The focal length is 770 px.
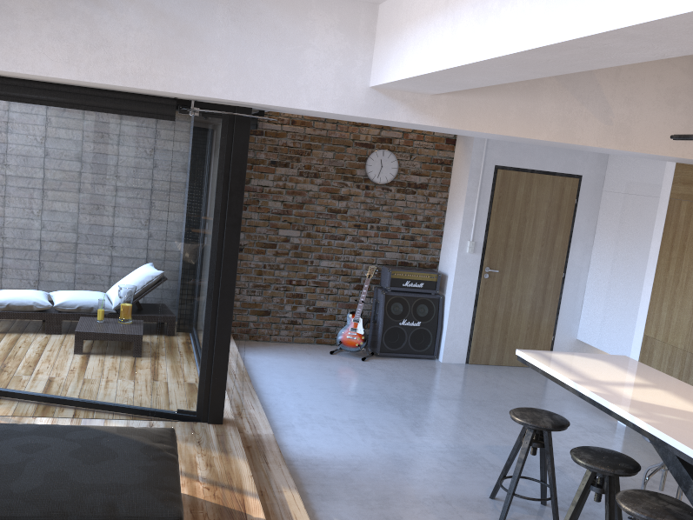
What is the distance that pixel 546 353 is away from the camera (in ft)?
16.7

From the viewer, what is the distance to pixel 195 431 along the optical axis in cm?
484

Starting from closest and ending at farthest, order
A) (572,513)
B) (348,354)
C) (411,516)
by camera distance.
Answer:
(572,513), (411,516), (348,354)

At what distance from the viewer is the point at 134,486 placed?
10.3 feet

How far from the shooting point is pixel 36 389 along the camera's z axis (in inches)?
200

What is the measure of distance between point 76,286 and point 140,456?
1.90m

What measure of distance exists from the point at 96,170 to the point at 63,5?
3.86 feet

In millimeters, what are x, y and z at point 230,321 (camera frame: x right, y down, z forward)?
(-746, 395, 4936)

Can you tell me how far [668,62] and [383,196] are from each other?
381cm

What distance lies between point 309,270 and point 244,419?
2.96 m

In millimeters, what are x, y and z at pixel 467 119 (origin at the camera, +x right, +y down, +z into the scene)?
(707, -821, 4593)

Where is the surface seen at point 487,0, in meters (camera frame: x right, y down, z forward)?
(0.53, -0.97, 2.95)

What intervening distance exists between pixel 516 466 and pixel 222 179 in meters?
2.51

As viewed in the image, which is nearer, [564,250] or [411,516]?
[411,516]

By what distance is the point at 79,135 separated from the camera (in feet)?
16.0

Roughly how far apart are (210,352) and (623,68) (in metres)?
3.11

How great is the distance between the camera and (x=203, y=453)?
451 cm

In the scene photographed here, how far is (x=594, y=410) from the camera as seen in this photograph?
7.12 metres

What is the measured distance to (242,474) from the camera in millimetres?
4282

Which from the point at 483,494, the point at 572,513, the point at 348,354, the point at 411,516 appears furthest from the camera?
the point at 348,354

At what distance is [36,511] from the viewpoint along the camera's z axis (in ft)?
9.45

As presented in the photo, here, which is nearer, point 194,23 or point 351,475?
point 194,23

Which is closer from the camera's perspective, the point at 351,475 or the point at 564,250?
the point at 351,475
